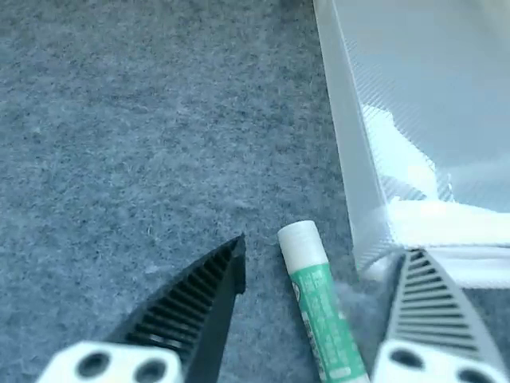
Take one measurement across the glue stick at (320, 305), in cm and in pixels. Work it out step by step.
Physical size ~ 1.9 cm
Edges: (300, 312), (338, 300)
Size in pixels = sqrt((338 - 300)**2 + (312 - 300)**2) = 40 px
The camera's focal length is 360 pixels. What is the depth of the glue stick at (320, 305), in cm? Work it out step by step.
Depth = focal length * physical size / size in pixels = 360 * 1.9 / 40 = 17.1 cm
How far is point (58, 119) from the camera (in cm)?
22.5
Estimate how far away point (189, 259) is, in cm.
18.7
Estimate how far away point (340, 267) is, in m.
0.183
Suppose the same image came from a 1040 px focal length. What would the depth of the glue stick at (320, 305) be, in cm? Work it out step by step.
Depth = focal length * physical size / size in pixels = 1040 * 1.9 / 40 = 49.4 cm
